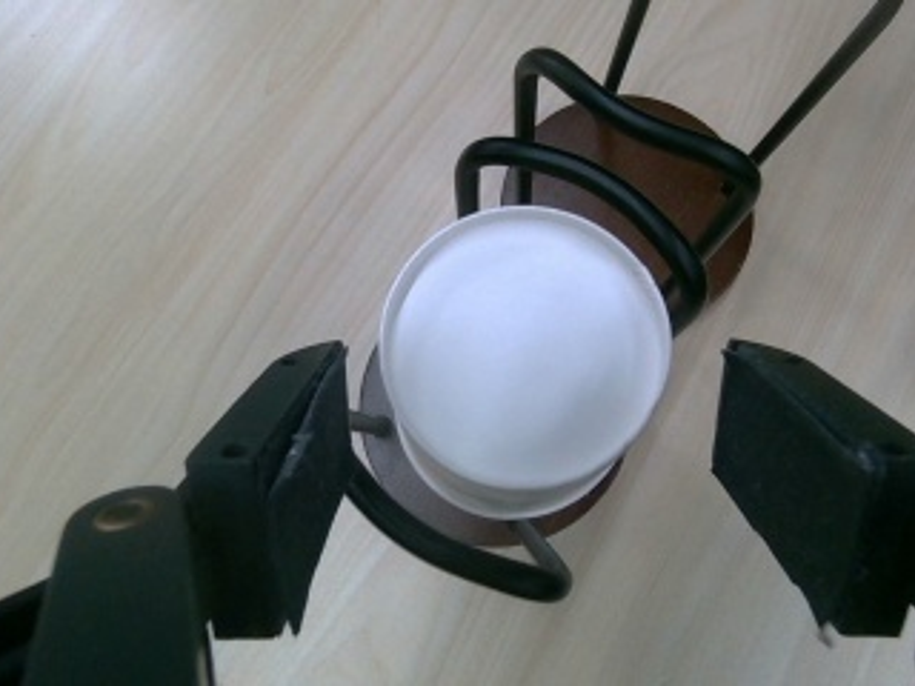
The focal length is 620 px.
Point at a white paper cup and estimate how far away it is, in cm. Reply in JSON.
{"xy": [527, 335], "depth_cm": 11.6}
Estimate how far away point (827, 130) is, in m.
0.282
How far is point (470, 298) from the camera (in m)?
0.119
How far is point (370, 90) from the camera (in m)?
0.289
